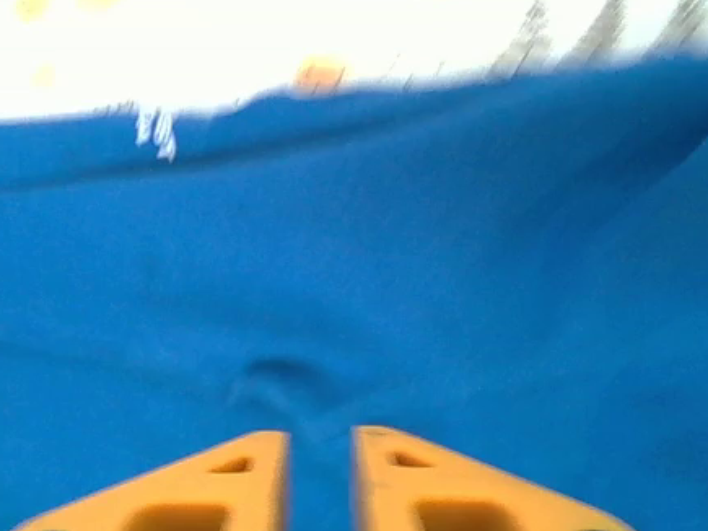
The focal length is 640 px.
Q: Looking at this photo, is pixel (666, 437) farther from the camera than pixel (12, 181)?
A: no
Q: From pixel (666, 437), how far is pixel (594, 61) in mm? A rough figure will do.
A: approximately 104 millimeters
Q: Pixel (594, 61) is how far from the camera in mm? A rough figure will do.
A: approximately 186 millimeters
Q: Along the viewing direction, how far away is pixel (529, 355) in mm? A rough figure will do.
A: approximately 175 millimeters
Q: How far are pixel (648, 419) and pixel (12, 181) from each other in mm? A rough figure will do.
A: approximately 258 millimeters
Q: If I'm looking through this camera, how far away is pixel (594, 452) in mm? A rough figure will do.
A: approximately 174 millimeters
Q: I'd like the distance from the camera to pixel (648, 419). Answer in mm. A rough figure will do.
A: approximately 167 millimeters
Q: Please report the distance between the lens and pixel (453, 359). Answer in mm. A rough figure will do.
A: approximately 186 millimeters
